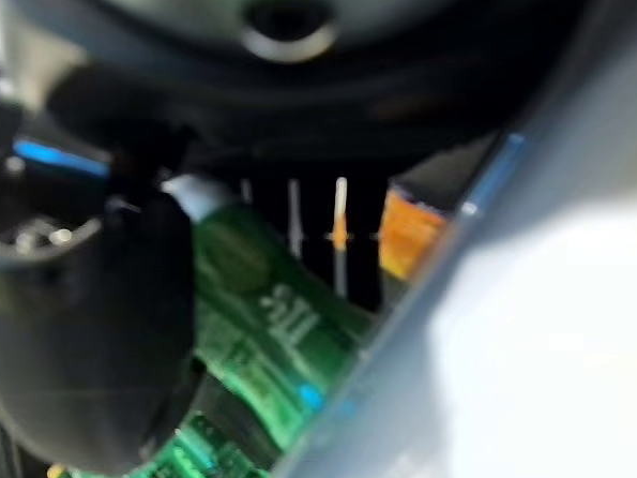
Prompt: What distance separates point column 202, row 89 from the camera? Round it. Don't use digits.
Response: Five centimetres.

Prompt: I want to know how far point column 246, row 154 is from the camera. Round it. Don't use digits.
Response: Six centimetres.

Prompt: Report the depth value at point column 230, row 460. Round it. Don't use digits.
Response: Nine centimetres.

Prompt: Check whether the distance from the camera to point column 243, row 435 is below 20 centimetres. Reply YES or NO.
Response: YES.

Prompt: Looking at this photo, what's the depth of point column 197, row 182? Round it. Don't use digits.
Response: Seven centimetres.

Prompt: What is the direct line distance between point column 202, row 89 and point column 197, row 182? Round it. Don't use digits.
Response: Three centimetres.

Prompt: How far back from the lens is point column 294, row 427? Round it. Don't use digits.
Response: Seven centimetres.

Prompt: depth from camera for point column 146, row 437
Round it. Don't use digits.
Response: Six centimetres.

